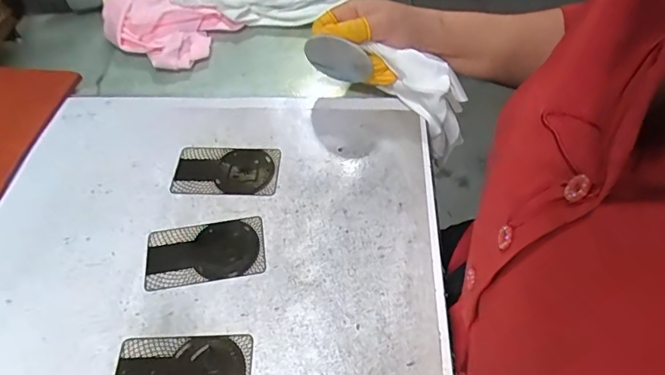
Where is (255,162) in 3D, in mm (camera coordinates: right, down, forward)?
(-66, -22, 399)

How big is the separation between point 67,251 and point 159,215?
71 millimetres

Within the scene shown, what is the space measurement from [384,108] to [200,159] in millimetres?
170

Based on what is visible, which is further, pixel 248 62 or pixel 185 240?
pixel 248 62

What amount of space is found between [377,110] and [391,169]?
7.0cm

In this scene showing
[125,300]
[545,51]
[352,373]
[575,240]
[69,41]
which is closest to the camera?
[575,240]

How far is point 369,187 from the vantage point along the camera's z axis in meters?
0.377

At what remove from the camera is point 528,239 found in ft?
0.687

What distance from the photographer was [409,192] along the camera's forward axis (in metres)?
0.372

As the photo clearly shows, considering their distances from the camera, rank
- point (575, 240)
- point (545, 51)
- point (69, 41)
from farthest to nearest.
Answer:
1. point (69, 41)
2. point (545, 51)
3. point (575, 240)

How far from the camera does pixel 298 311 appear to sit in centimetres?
31.9

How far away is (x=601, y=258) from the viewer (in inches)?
6.67

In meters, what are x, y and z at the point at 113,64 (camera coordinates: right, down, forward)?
(-0.233, -0.131, 0.499)

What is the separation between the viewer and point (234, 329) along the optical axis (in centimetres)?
31.4

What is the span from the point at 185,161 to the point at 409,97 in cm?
20.2

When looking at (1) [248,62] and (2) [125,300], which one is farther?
(1) [248,62]

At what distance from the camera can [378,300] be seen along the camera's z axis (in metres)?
0.320

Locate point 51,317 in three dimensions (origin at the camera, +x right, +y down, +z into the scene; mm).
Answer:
(-194, 89, 324)

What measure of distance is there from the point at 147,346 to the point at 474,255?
217 mm

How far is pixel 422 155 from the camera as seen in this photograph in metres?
0.394

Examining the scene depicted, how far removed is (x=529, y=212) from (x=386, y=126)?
0.711 ft

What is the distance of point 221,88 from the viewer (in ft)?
1.492

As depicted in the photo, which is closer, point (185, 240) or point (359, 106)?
point (185, 240)
